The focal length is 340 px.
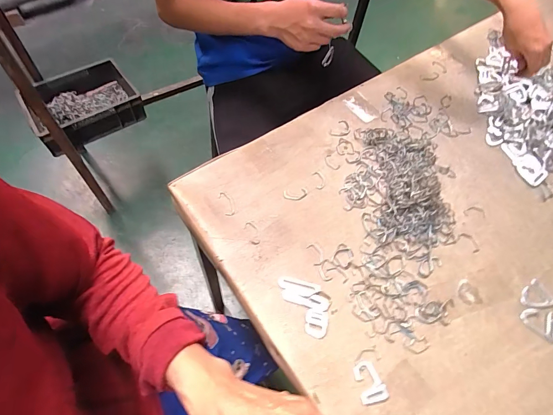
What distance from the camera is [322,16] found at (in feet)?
1.733

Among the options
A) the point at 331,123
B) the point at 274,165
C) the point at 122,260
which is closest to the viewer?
the point at 122,260

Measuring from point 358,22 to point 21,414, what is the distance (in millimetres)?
1634

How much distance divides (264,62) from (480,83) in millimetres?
472

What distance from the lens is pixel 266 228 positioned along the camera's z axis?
19.85 inches

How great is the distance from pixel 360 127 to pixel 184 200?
1.145 ft

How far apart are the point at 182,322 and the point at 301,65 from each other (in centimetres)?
62.5

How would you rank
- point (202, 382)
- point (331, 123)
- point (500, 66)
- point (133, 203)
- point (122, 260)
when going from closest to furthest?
1. point (202, 382)
2. point (122, 260)
3. point (331, 123)
4. point (500, 66)
5. point (133, 203)

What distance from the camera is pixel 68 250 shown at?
10.94 inches

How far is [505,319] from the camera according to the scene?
465 millimetres

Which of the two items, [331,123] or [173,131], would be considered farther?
[173,131]

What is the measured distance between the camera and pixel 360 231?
516mm

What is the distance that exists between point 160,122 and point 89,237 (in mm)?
1502

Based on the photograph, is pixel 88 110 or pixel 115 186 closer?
pixel 88 110

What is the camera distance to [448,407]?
1.343ft

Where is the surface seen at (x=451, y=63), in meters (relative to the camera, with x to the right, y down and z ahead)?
(0.401, -0.332, 0.770)

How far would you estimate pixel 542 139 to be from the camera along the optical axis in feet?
2.117

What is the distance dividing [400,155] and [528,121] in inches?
11.14

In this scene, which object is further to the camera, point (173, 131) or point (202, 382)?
point (173, 131)

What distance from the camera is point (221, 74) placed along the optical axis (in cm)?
75.5

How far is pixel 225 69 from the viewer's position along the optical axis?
2.459 feet

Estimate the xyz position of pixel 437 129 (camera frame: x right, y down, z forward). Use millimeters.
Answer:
(305, -150, 647)

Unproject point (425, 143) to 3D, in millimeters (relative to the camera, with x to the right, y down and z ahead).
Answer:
(272, -118, 619)
